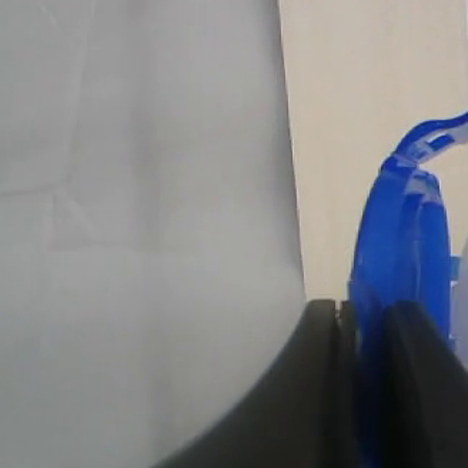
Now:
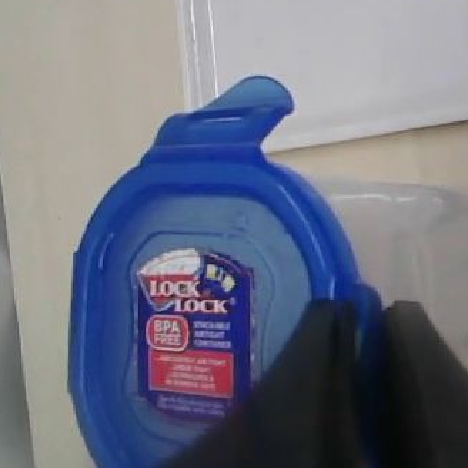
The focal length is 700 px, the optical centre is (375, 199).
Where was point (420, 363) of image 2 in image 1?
on the gripper
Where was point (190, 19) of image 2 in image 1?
out of view
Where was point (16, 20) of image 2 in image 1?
[317, 69]
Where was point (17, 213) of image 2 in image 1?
[311, 242]
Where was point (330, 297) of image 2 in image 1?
moved
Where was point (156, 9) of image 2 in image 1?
[447, 51]
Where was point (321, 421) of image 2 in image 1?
on the gripper
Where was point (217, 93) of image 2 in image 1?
out of view
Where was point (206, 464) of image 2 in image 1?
on the gripper
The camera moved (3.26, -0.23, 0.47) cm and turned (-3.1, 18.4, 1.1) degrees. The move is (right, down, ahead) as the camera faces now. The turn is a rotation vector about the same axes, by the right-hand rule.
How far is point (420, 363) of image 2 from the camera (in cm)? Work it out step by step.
Same point in image 1: it moves with the camera, so can't triangulate
Depth by eye ≈ 9.3 cm
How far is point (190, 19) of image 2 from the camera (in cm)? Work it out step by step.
Same point in image 1: out of view, so can't triangulate
Depth by eye ≈ 39.4 cm
